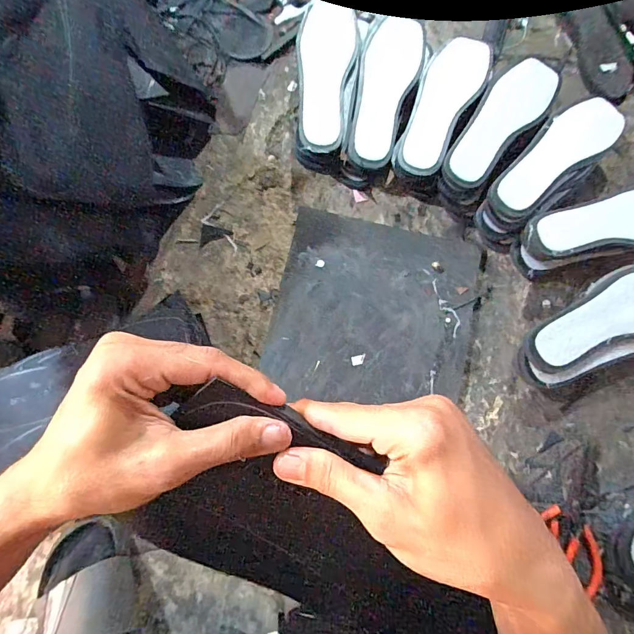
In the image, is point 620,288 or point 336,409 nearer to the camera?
point 336,409

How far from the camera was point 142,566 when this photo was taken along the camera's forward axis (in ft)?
1.608

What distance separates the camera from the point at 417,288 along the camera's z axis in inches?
23.21

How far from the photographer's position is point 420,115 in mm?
587

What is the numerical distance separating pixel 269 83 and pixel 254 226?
0.821 feet

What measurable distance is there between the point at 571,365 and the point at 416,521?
45.3 centimetres

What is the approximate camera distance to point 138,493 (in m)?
0.178

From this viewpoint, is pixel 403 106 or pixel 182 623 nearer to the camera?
pixel 182 623

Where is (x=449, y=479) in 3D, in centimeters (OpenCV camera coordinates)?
(6.0, 7.3, 17.3)

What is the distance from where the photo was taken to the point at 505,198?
0.572 meters

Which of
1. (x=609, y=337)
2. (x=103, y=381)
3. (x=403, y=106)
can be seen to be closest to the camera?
(x=103, y=381)

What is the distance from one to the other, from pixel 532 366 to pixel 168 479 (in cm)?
49.5

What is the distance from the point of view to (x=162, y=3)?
680 millimetres

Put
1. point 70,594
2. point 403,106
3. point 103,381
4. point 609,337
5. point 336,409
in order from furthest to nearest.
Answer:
point 403,106 > point 609,337 > point 70,594 > point 336,409 > point 103,381

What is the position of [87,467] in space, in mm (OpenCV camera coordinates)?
(-105, 69, 176)

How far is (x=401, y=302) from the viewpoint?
585 millimetres

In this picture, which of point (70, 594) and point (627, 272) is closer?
point (70, 594)

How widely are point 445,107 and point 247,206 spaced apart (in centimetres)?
33.9

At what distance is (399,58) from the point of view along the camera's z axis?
60.7 centimetres

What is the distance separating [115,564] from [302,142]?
0.617 metres

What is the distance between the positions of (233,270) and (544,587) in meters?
0.519

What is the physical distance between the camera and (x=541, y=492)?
0.525 m

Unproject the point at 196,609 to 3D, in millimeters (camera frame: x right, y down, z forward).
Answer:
(-152, 369, 487)
